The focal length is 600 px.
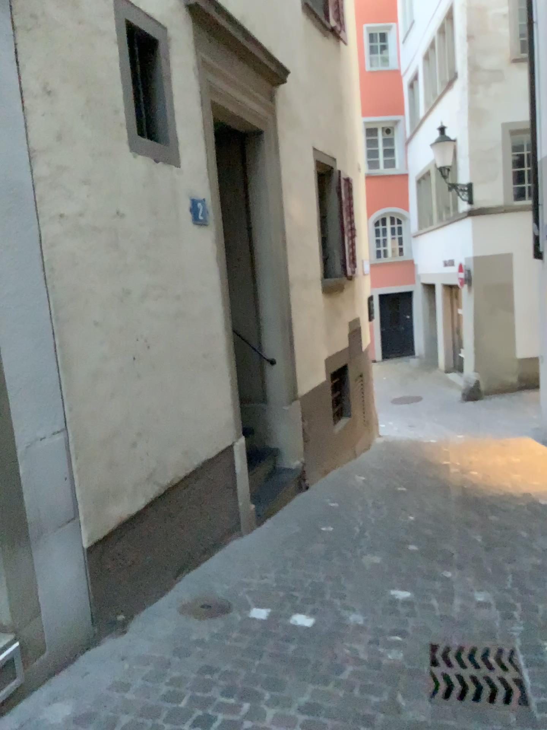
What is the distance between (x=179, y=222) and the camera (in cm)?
356

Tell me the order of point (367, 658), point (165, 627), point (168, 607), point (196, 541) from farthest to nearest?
point (196, 541) > point (168, 607) > point (165, 627) > point (367, 658)

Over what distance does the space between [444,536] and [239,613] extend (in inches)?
70.9

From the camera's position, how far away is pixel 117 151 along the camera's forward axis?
302cm

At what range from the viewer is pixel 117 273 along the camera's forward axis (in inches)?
116

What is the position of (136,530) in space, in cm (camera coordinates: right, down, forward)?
(-68, 87, 304)

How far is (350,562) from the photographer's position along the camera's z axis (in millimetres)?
3754

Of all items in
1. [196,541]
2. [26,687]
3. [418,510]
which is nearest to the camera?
[26,687]

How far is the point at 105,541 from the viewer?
2.79 metres

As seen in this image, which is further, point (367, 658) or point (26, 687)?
point (367, 658)

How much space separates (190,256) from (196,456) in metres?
1.20

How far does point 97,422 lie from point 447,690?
1.84 metres

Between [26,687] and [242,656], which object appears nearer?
[26,687]

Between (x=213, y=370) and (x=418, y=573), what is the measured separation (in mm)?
1741

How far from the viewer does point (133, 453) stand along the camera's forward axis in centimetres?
302

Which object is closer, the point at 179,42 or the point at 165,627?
the point at 165,627

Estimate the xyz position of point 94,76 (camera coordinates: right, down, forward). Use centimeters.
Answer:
(-84, -132, 286)

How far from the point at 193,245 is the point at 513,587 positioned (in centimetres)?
269

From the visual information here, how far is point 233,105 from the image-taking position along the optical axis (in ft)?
14.8

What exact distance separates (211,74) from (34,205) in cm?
223

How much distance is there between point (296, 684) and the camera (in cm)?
242

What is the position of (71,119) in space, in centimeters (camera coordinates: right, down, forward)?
(-89, -105, 268)

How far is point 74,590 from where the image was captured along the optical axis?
8.40 ft
